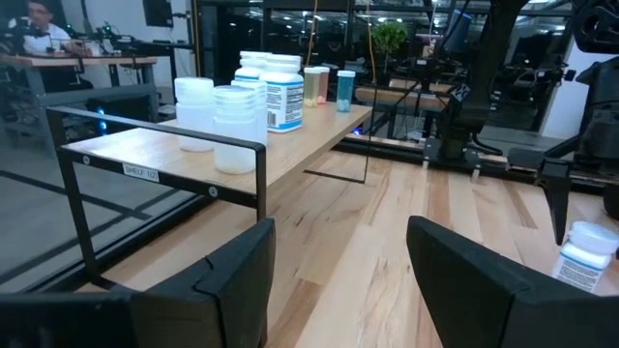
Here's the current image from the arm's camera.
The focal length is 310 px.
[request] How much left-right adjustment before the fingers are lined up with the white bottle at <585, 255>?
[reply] 10.7 in to the right
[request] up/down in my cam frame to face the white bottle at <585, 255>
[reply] Down
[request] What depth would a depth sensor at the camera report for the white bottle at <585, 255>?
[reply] 12.6 in
